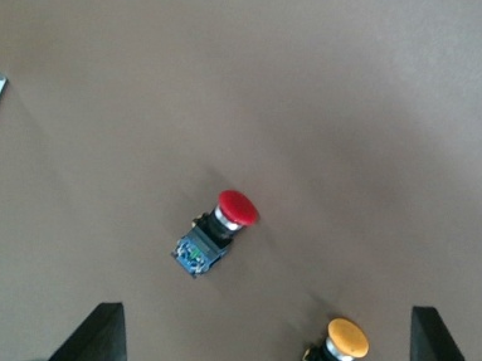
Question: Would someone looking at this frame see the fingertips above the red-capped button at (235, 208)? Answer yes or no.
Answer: no

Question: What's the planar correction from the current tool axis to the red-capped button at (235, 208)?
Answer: left 46mm, down 27mm

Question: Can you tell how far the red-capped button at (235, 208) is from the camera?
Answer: about 418mm

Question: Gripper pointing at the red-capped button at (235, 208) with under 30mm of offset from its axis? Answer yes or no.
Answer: no

